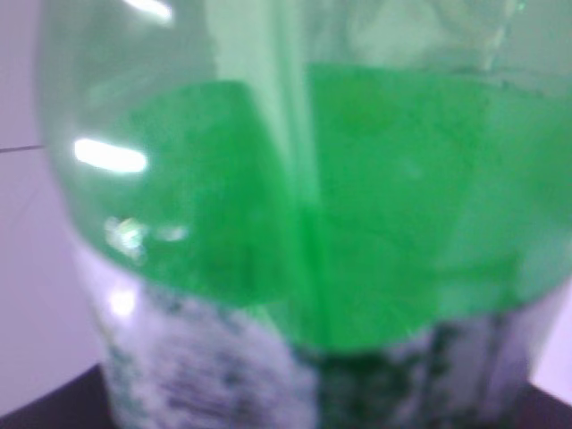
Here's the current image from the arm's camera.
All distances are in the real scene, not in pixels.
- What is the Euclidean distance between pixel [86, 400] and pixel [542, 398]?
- 7 centimetres
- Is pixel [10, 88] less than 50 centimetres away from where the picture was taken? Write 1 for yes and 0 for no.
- 1
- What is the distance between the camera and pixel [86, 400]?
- 7 centimetres
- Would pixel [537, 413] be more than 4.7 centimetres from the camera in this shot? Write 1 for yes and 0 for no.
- 1
